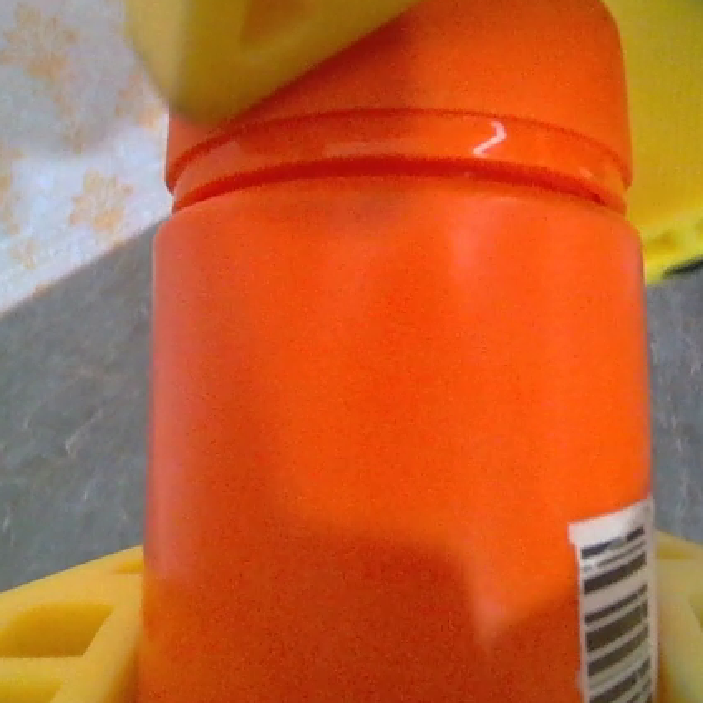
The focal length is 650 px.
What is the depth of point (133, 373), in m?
0.42
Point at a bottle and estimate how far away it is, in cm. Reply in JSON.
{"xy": [393, 415], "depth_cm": 5.0}
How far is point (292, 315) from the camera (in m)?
0.05
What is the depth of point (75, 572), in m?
0.07
